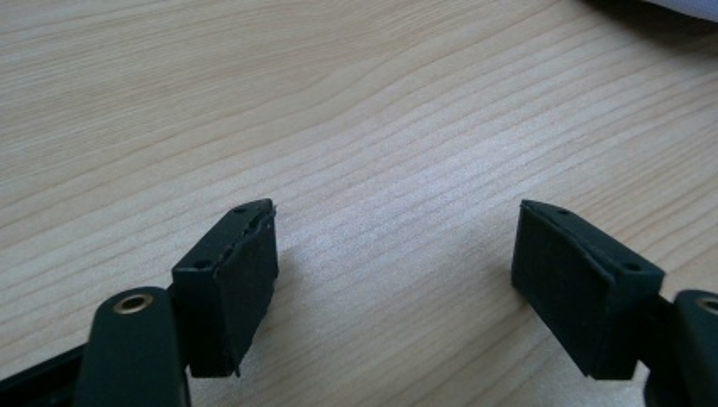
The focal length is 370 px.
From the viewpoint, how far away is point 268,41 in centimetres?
15.9

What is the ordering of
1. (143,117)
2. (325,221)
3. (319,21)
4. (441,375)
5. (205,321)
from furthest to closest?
(319,21)
(143,117)
(325,221)
(441,375)
(205,321)

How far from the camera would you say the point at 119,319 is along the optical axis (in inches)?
2.35

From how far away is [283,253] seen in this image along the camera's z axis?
11.1 cm

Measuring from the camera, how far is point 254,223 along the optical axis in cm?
8.2

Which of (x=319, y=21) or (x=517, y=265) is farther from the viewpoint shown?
(x=319, y=21)

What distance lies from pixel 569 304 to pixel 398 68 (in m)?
0.113

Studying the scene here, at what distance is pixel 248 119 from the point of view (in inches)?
5.40

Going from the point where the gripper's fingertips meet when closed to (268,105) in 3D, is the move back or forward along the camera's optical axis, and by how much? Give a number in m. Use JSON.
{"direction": "forward", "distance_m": 0.027}

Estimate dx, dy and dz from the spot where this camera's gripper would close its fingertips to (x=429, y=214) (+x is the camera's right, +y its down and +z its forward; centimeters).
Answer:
(1.3, -0.4, 0.3)

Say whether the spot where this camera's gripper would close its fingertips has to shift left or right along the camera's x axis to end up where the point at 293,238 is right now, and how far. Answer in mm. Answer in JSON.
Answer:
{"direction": "left", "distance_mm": 30}

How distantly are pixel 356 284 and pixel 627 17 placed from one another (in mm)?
174

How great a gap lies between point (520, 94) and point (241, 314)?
129 mm

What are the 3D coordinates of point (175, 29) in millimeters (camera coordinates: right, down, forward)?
(-82, -78, 163)

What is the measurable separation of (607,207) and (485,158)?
4.1 centimetres

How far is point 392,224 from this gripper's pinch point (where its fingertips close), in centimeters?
0.2

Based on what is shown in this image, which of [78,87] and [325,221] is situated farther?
[78,87]

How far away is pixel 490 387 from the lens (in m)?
0.092

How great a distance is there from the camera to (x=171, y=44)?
0.158 meters

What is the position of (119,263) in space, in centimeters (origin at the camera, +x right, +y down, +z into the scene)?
(-7.2, 1.8, 10.9)

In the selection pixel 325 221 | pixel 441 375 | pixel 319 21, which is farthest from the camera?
pixel 319 21

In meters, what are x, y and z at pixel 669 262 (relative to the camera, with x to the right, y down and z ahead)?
(0.092, 0.017, 0.108)

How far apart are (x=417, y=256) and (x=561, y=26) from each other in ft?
0.431

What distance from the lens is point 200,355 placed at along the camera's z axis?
0.067 m

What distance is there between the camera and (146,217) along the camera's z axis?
0.384 ft

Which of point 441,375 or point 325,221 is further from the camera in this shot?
point 325,221

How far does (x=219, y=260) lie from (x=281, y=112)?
0.279ft
